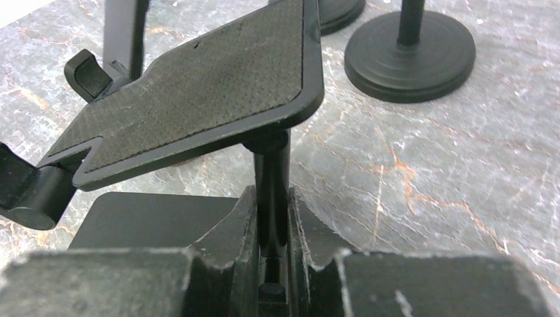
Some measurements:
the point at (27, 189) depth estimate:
4 in
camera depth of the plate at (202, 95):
3 in
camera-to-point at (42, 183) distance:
4 in
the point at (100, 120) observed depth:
4 in
